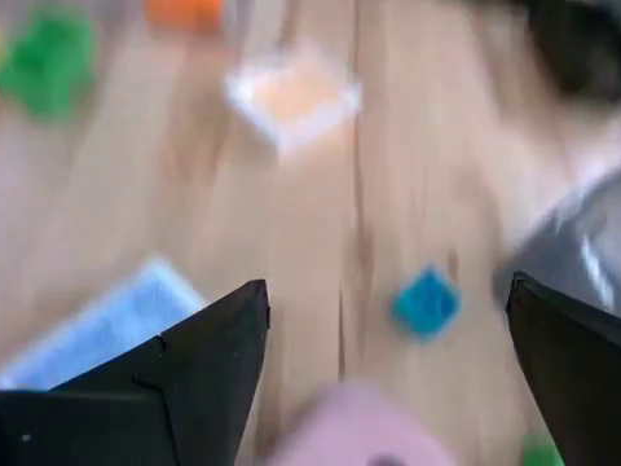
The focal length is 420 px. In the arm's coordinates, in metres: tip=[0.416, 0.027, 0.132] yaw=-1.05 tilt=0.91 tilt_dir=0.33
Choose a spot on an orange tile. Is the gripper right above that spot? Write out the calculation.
Orange tile: at (294, 95)
Where the gripper would land: (312, 394)
Offset right in the picture ≈ -0.028 m
Offset up in the picture ≈ 0.208 m
Picture right, in the arm's axes = (cos(yaw), sin(yaw)) = (cos(-1.05), sin(-1.05)) = (0.498, -0.867)
Picture up, in the arm's axes = (-sin(yaw), cos(yaw)) = (0.867, 0.498)
Move = offset right × picture right + offset up × picture up = -0.028 × (0.498, -0.867) + 0.208 × (0.867, 0.498) = (0.166, 0.128) m
Target = tip + move = (0.416, 0.027) + (0.166, 0.128) = (0.582, 0.155) m
Distance to move = √(0.166² + 0.128²) = 0.210 m
Lined up (within 0.02 m)? 0.210 ≥ 0.02, so no
